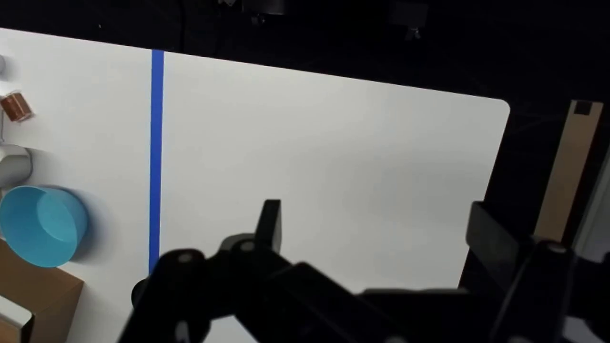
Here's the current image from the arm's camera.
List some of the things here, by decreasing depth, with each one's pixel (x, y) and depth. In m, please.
1. blue bowl: [45, 226]; 0.770 m
2. brown cardboard box: [51, 296]; 0.733 m
3. small brown packet: [16, 109]; 0.707 m

